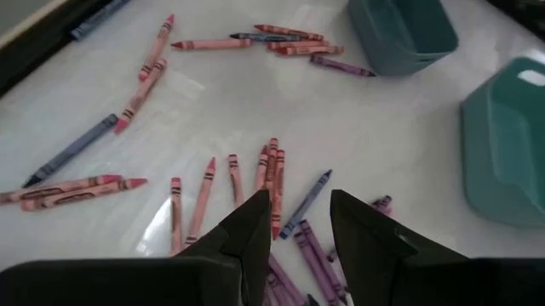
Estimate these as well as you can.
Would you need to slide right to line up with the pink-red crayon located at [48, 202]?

No.

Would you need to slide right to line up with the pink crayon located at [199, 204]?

No.

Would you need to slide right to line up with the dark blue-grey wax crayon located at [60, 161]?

No.

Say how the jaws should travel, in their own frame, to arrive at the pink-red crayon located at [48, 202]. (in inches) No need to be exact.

Move 8 inches left, 2 inches down and 4 inches forward.

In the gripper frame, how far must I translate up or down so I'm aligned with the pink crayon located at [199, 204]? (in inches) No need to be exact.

Down: 3 inches.

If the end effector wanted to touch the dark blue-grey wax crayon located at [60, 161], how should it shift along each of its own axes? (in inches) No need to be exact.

Left: 8 inches, down: 1 inch, forward: 5 inches.

